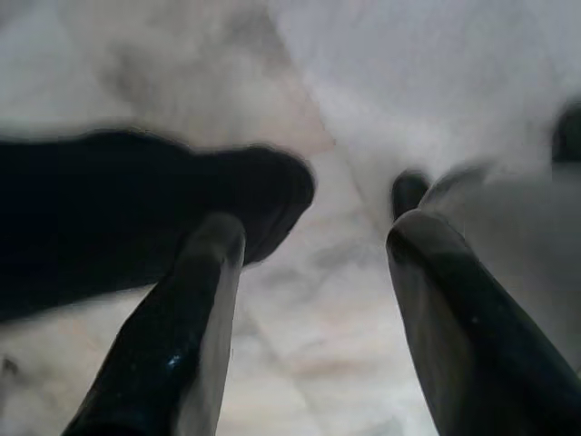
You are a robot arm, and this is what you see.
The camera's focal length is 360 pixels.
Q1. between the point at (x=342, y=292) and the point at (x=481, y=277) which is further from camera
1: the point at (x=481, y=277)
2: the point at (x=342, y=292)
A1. 2: the point at (x=342, y=292)

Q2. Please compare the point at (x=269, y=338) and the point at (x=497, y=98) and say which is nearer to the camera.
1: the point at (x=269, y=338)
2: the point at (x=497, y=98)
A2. 2: the point at (x=497, y=98)

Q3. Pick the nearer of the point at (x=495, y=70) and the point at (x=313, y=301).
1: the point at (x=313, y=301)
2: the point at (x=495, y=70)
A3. 2: the point at (x=495, y=70)

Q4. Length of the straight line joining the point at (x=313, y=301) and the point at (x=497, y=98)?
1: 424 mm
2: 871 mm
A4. 1: 424 mm

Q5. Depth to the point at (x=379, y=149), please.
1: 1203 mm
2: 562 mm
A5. 2: 562 mm

